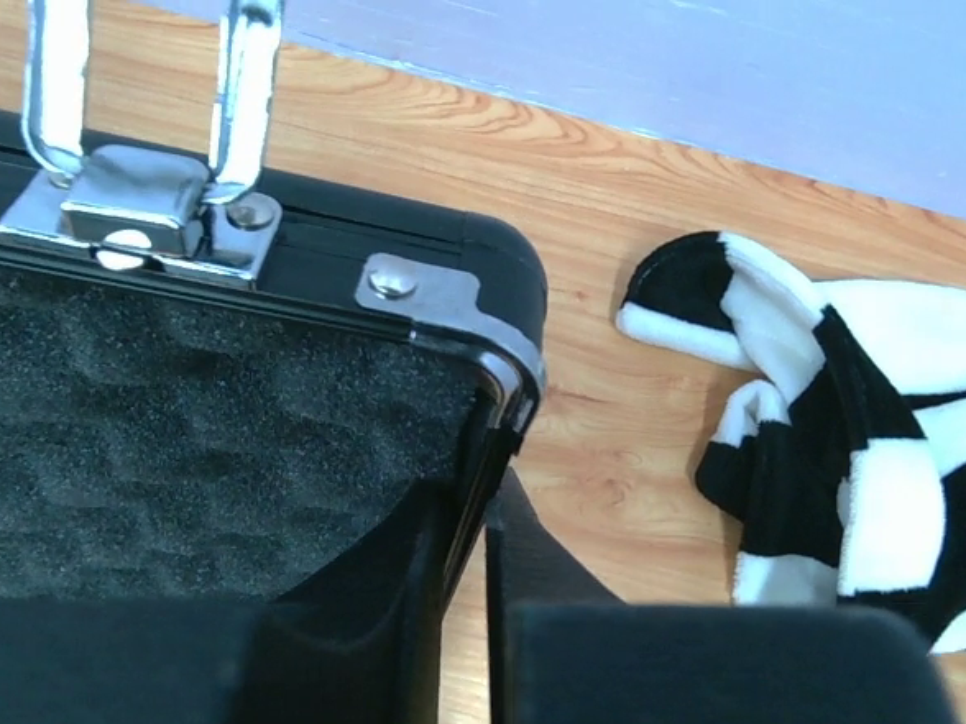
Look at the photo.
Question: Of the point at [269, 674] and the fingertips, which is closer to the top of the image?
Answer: the fingertips

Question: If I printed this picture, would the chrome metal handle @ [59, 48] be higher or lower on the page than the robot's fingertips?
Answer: higher

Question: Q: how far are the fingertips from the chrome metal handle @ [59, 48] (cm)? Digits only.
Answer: 10.0

